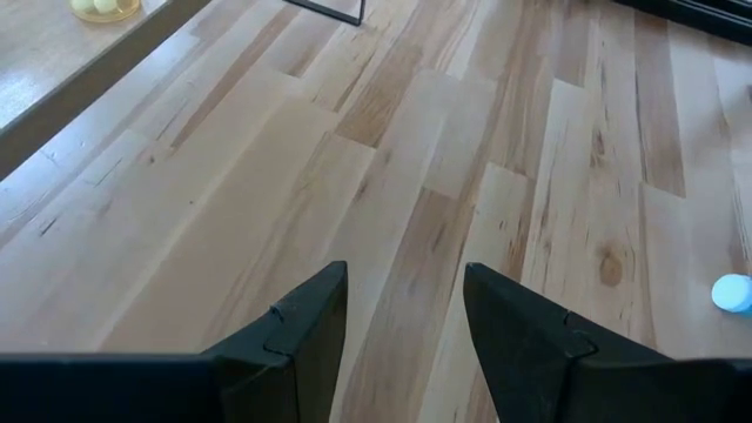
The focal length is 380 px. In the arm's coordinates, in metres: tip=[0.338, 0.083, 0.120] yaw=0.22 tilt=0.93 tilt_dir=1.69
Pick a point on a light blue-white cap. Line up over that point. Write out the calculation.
Light blue-white cap: at (732, 288)
Going straight down, the gripper lands at: (365, 370)
Gap right in the picture ≈ 0.259 m
Gap up in the picture ≈ 0.057 m
Picture right, in the arm's axes = (cos(yaw), sin(yaw)) = (cos(0.22), sin(0.22)) = (0.976, 0.218)
Picture up, in the arm's axes = (-sin(yaw), cos(yaw)) = (-0.218, 0.976)
Move = gap right · picture right + gap up · picture up = 0.259 · (0.976, 0.218) + 0.057 · (-0.218, 0.976) = (0.240, 0.112) m
Goal = tip + move = (0.338, 0.083) + (0.240, 0.112) = (0.578, 0.195) m
Length of the move = √(0.240² + 0.112²) = 0.265 m
Lined up before the move (within 0.02 m)? 0.265 ≥ 0.02, so no
